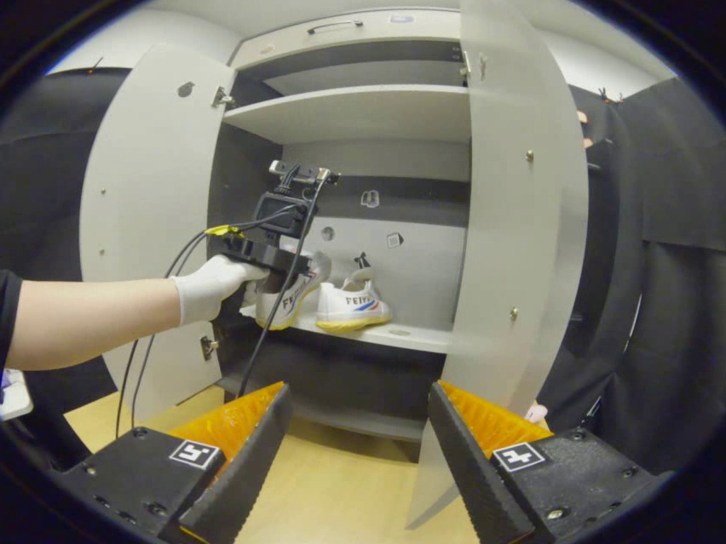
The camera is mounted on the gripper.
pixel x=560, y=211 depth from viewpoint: 0.098 metres
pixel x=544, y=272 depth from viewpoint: 0.114 metres
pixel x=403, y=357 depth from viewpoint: 0.693 metres
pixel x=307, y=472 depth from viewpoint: 0.387 metres
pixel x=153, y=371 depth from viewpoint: 0.342 metres
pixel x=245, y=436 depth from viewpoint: 0.085 metres
